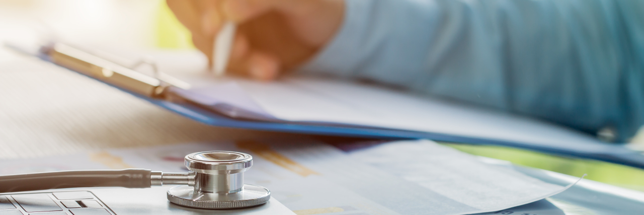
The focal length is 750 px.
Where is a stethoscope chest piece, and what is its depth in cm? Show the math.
Position in the image: (219, 183)
Endpoints: (167, 191), (268, 189)
Size in pixels = √((268 - 167)² + (191 - 189)²) = 101 px
Actual size ≈ 4.3 cm
Distance from the camera = focal length × actual size / size in pixels = 750 × 4.3 / 101 = 31.9 cm
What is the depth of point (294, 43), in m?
0.694
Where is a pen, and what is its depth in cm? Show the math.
Position in the image: (223, 48)
Endpoints: (216, 74), (229, 20)
Size in pixels = √((229 - 216)² + (74 - 20)²) = 56 px
Actual size ≈ 4.6 cm
Distance from the camera = focal length × actual size / size in pixels = 750 × 4.6 / 56 = 61.6 cm
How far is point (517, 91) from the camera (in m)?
0.615
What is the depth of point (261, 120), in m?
0.419
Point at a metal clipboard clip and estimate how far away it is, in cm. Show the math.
Position in the image: (112, 71)
Endpoints: (41, 50), (188, 87)
Size in pixels = √((188 - 41)² + (87 - 50)²) = 152 px
Actual size ≈ 9.5 cm
Distance from the camera = focal length × actual size / size in pixels = 750 × 9.5 / 152 = 46.9 cm
